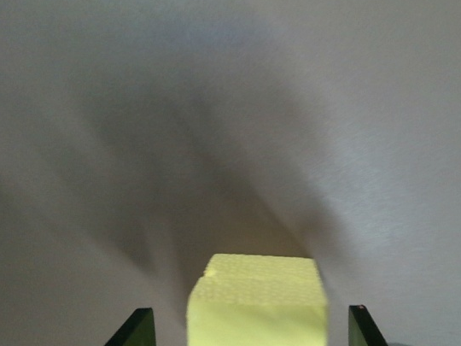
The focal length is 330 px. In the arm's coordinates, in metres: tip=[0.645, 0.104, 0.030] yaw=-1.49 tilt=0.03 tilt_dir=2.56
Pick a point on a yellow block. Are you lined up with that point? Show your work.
Yellow block: pixel (258, 308)
Where the gripper would land: (252, 310)
Error right in the picture ≈ 0.004 m
Error up in the picture ≈ 0.016 m
Picture right, in the arm's axes = (cos(yaw), sin(yaw)) = (cos(-1.49), sin(-1.49)) = (0.081, -0.997)
Picture up, in the arm's axes = (-sin(yaw), cos(yaw)) = (0.997, 0.081)
Move = error right * picture right + error up * picture up = 0.004 * (0.081, -0.997) + 0.016 * (0.997, 0.081) = (0.016, -0.003) m
Goal = tip + move = (0.645, 0.104) + (0.016, -0.003) = (0.661, 0.101) m
Distance to move = sqrt(0.016^2 + (-0.003)^2) = 0.016 m
Lined up (within 0.02 m)? 0.016 < 0.02, so yes
